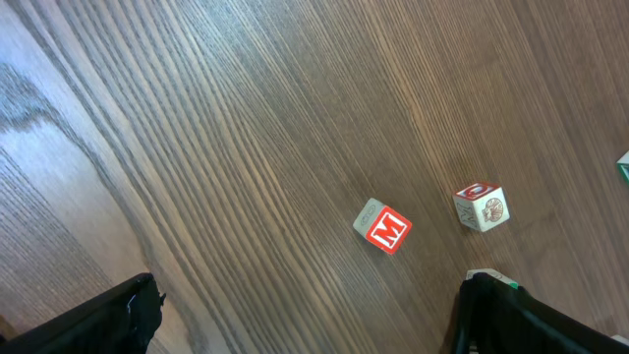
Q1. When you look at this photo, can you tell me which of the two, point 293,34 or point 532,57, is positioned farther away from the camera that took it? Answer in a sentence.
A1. Point 532,57 is more distant.

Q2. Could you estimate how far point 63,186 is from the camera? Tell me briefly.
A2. Looks like 228 mm.

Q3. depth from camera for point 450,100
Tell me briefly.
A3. Somewhere near 277 mm.

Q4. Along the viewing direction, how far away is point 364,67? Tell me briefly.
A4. Roughly 258 mm.

